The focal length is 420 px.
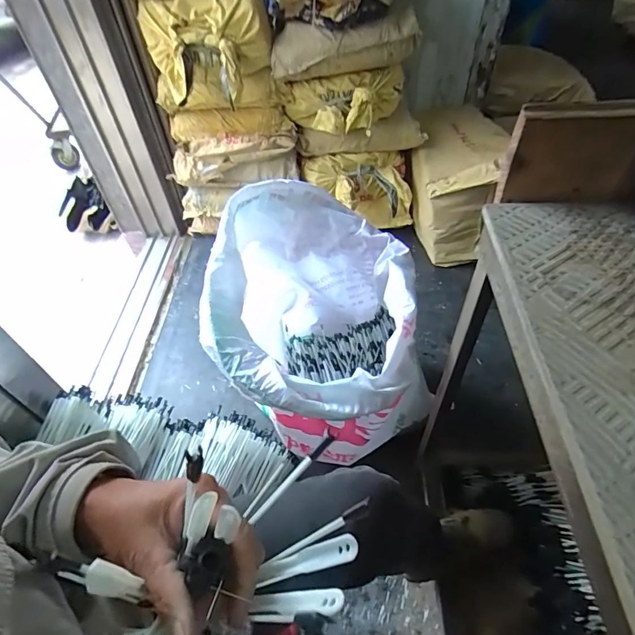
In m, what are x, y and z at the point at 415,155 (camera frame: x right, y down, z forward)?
(0.353, -0.580, 1.503)

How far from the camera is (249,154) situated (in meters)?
1.482

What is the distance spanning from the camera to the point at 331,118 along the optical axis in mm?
1383

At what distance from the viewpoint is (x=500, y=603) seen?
29.71 inches

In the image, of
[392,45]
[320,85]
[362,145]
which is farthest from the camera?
[362,145]

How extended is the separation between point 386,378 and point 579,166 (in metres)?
0.350

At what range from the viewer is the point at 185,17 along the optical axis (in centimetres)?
124.3

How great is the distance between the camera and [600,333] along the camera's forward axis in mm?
338

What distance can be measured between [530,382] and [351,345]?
803 mm

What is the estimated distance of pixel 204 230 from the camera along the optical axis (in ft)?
5.844

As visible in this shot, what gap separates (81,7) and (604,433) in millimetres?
1609

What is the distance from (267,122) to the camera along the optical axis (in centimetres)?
145.1

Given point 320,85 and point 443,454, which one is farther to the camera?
point 320,85

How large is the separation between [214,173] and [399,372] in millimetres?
1185

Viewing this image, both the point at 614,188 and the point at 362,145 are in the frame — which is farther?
the point at 362,145

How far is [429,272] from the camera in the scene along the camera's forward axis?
1.568 m

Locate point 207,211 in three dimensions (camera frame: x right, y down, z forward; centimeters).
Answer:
(-43.3, -41.7, 165.5)

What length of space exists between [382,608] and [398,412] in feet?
1.329

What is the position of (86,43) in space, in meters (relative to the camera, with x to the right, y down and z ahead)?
(-0.703, -0.832, 1.272)

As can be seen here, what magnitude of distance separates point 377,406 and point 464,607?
456 millimetres

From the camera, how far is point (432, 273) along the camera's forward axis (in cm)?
155.6

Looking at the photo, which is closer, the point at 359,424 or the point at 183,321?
the point at 359,424

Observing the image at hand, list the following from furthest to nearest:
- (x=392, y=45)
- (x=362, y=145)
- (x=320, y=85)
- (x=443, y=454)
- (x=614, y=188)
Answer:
(x=362, y=145), (x=320, y=85), (x=392, y=45), (x=443, y=454), (x=614, y=188)
